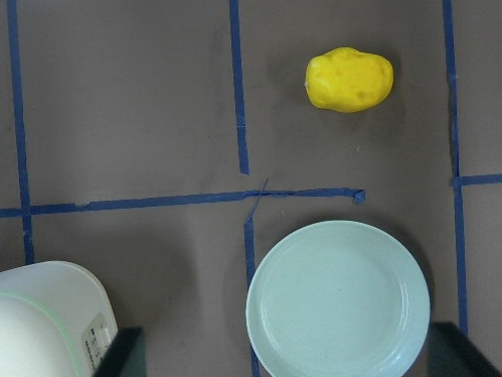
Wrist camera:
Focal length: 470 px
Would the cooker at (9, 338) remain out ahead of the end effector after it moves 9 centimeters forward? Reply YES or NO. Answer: YES
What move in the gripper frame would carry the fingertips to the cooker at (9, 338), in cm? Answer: Left by 19.0 centimeters, down by 9.0 centimeters and forward by 17.6 centimeters
